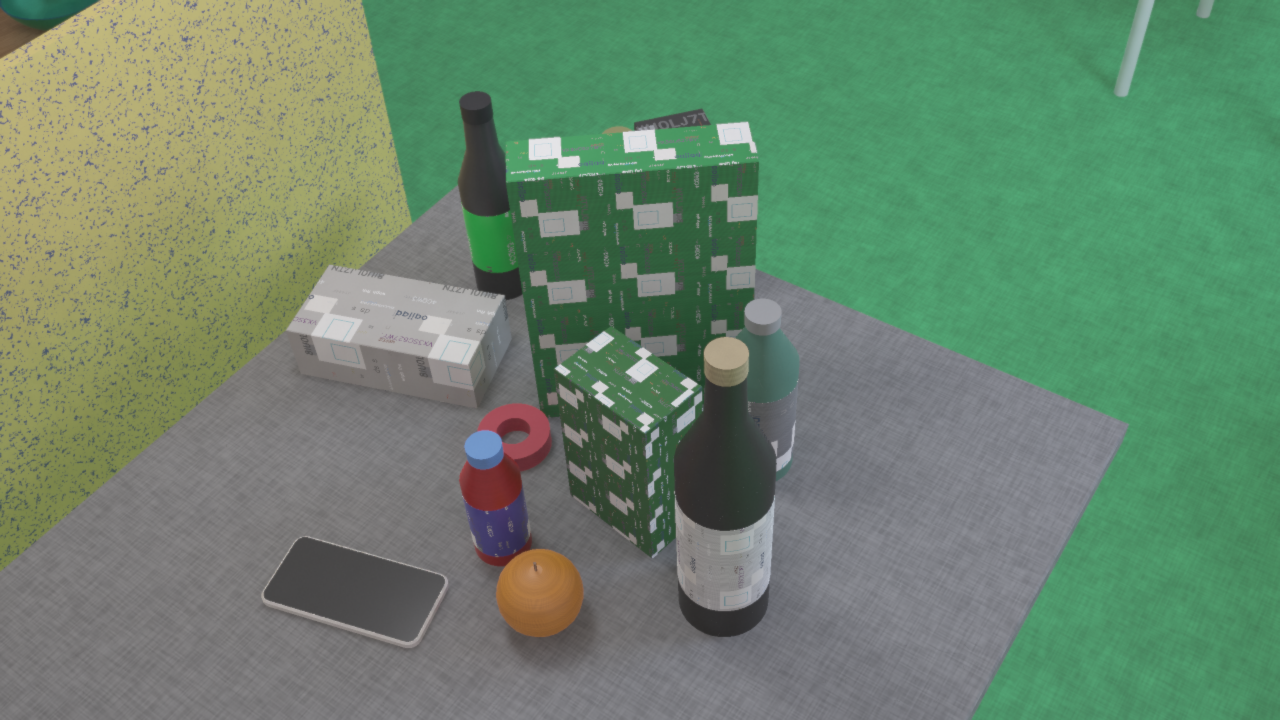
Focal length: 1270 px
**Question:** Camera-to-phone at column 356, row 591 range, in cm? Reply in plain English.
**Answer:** The range from the camera to the phone at column 356, row 591 is 108.2cm.

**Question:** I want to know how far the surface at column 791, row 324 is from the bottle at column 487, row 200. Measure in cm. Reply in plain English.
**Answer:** Going straight from the surface at column 791, row 324 to the bottle at column 487, row 200 covers 33.0cm.

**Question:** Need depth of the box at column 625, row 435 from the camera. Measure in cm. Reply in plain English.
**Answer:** The box at column 625, row 435 sits 100.4cm from the camera.

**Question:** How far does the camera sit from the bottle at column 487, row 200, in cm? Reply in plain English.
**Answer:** Measured from the camera, the bottle at column 487, row 200 is 123.3cm away.

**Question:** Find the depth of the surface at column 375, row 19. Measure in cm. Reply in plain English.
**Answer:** Judging by eye, the surface at column 375, row 19 is 295.9cm from the camera.

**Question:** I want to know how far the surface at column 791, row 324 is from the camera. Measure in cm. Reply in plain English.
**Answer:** The estimated depth of the surface at column 791, row 324 from the camera is 129.0cm.

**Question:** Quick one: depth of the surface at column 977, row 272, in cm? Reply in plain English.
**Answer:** Relative to the camera, the surface at column 977, row 272 sits at a depth of 229.4cm.

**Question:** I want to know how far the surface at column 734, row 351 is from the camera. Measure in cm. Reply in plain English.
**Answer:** The scene depth at the surface at column 734, row 351 is 85.4cm.

